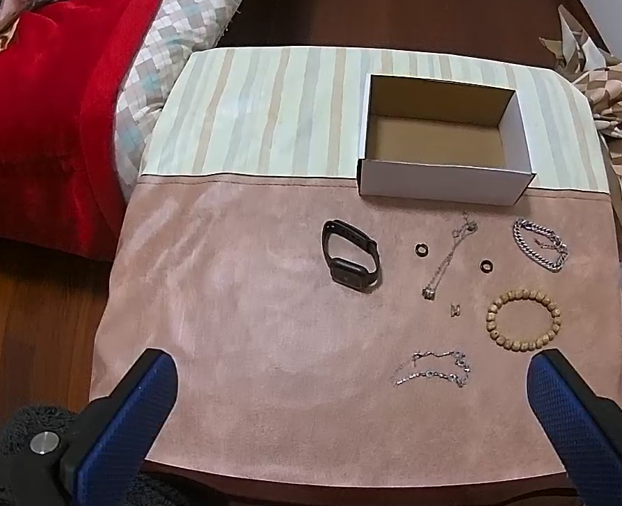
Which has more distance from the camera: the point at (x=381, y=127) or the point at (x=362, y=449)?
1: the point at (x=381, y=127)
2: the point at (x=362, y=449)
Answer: 1
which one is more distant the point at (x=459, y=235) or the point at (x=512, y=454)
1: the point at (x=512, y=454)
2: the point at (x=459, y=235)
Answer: 2
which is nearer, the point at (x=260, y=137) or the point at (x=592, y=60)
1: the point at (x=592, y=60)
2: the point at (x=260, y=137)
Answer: 2
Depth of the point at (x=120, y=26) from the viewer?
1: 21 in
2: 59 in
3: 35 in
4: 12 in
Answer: 1
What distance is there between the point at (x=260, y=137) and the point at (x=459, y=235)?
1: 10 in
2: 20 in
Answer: 1
